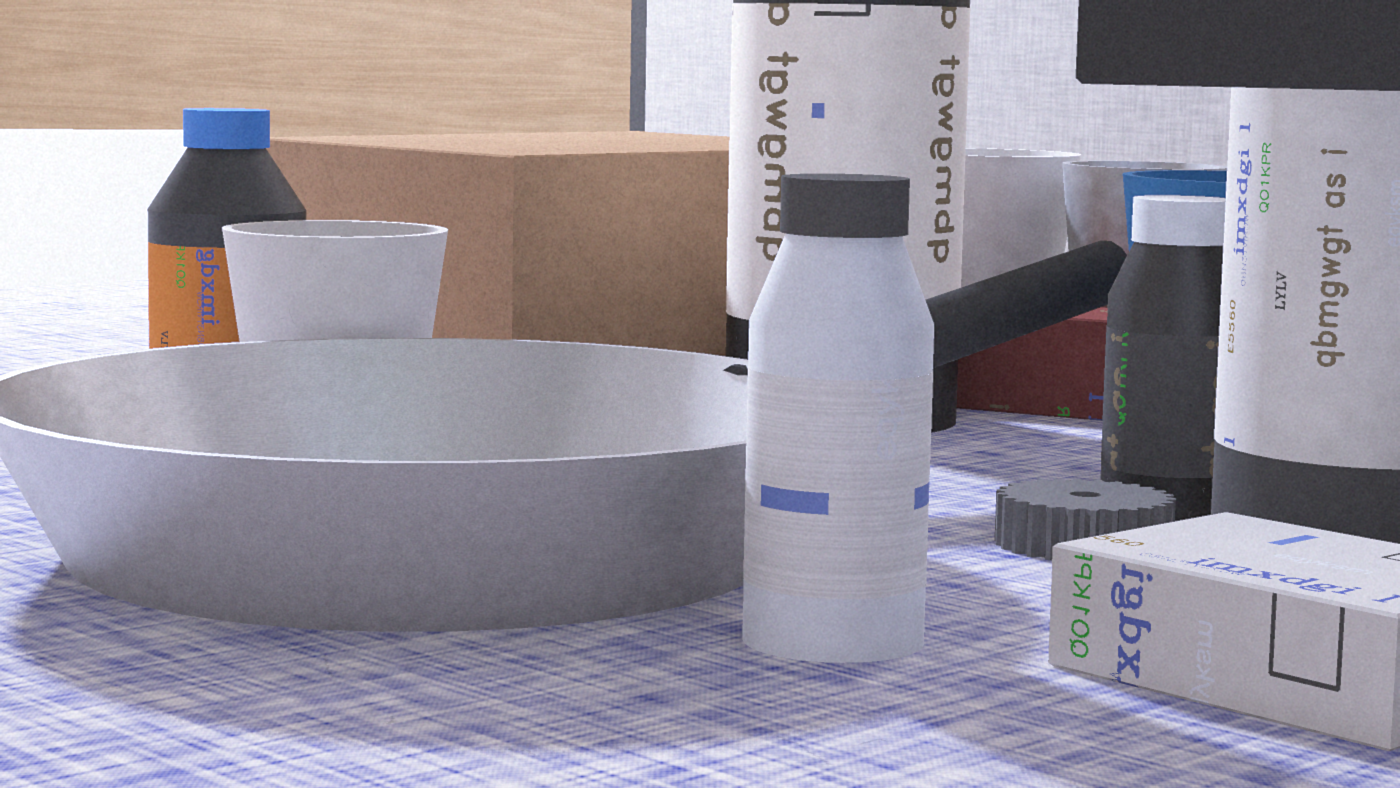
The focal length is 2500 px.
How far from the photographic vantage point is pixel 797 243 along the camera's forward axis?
1.893 feet

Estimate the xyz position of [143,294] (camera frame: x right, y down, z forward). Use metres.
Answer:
(-0.300, -0.054, 1.350)

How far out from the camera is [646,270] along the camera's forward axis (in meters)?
1.01

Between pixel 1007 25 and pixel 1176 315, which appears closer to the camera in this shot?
pixel 1176 315

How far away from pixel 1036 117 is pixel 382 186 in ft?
1.87

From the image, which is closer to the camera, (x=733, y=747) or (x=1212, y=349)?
(x=733, y=747)

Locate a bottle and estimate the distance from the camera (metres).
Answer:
[1165,352], 0.742 metres

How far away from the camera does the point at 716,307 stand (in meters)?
1.04

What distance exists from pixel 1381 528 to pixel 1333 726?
0.11m

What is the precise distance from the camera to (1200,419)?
2.442 feet

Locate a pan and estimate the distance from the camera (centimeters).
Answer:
(427, 513), 57.9 centimeters

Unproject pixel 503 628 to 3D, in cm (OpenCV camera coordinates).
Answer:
(-4.7, 5.7, 60.4)

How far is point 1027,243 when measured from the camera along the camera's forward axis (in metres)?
1.06

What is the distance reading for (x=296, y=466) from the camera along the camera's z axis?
22.48 inches

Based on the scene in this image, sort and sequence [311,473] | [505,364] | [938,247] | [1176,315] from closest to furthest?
[311,473], [1176,315], [505,364], [938,247]

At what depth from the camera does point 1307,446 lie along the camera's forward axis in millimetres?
624

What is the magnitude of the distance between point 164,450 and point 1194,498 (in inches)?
12.58

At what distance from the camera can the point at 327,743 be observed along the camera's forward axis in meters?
0.50

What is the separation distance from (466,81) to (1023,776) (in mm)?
3531
